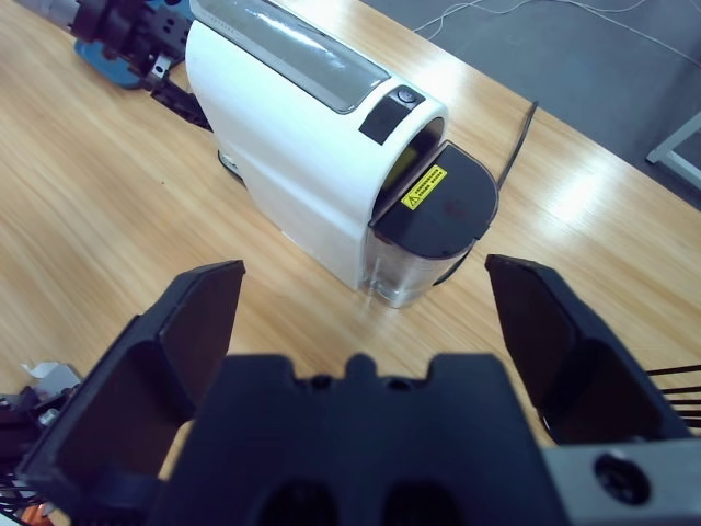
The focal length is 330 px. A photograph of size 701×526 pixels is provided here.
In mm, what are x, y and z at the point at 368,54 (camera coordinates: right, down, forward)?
(14, -368, 532)

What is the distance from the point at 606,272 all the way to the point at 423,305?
0.25m

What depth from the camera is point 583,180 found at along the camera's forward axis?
1.542 feet

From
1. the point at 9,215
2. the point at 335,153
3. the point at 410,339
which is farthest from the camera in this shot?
the point at 9,215

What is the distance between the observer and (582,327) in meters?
0.07

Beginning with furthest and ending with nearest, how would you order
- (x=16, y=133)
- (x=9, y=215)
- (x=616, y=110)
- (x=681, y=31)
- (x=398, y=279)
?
(x=681, y=31), (x=616, y=110), (x=16, y=133), (x=9, y=215), (x=398, y=279)

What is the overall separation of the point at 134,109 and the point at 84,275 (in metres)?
0.26

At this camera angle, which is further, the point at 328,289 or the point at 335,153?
the point at 328,289

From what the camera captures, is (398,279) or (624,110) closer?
(398,279)

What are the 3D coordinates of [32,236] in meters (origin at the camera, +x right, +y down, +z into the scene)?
(-0.418, -0.054, 0.404)

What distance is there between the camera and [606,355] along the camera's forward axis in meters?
0.07

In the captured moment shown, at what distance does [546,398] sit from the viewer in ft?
0.28

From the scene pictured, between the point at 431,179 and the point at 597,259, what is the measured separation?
1.038ft

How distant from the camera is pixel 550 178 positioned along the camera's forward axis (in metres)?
0.47

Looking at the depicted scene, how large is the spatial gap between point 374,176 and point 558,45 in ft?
6.92

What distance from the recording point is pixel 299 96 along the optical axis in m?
0.22

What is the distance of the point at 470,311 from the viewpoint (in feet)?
1.31

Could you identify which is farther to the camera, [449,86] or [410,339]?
[449,86]

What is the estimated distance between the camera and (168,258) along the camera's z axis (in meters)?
0.40

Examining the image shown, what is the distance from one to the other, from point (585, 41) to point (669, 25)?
27.40 inches

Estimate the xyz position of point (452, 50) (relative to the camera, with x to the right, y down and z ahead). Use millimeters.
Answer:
(460, -1127, 1603)

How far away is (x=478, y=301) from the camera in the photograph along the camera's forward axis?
1.322 ft

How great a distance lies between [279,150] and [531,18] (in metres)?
2.20
